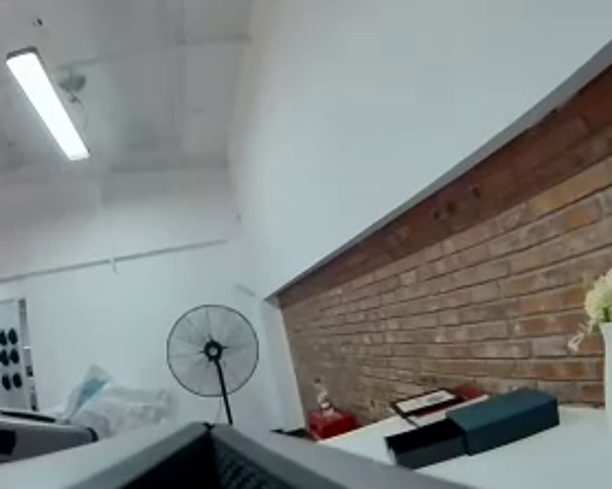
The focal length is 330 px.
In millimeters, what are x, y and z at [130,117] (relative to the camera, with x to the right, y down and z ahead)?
(-1559, -1223, 2678)

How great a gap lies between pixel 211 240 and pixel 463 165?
292.3 cm

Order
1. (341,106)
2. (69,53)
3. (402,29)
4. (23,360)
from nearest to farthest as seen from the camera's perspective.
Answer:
(402,29)
(341,106)
(69,53)
(23,360)

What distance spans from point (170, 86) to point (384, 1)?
2.141 meters

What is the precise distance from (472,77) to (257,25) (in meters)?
1.728

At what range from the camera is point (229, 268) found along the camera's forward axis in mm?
3427

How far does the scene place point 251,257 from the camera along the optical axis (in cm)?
347.7

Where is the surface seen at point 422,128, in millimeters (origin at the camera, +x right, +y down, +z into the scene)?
(349, -337, 979)

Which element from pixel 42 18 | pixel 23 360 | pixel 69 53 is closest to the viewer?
pixel 42 18

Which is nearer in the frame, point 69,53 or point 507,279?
point 507,279

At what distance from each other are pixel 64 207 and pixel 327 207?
313.4 centimetres

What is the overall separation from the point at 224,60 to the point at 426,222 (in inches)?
80.92

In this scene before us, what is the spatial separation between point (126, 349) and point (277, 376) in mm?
1578

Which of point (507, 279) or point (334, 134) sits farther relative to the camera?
point (334, 134)

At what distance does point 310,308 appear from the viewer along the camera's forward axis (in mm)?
2545

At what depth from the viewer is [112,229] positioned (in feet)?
10.412

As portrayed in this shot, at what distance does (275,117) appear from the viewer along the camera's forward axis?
6.791 ft

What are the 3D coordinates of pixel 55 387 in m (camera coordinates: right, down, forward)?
(-2.487, 1.489, 2.560)

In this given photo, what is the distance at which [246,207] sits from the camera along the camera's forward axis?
3.279 m

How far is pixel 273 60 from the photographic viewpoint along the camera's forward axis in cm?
190.2

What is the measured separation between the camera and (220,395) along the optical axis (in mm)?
2768

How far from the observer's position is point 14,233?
9.221 ft
